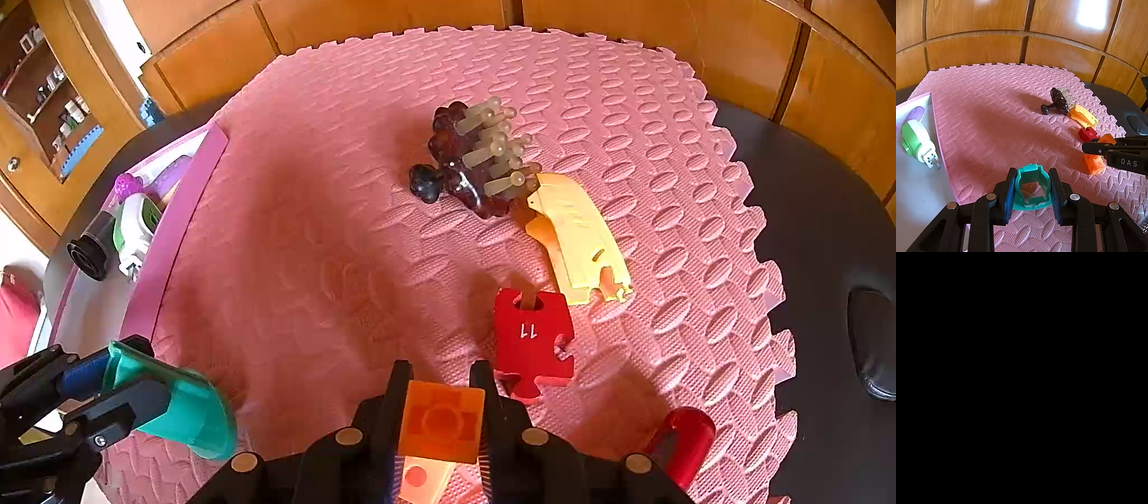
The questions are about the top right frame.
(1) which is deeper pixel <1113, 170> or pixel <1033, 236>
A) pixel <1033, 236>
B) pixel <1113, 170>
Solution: B
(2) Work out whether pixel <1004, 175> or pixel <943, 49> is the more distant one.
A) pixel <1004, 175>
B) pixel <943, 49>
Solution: B
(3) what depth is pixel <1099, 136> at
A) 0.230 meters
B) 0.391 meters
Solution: A
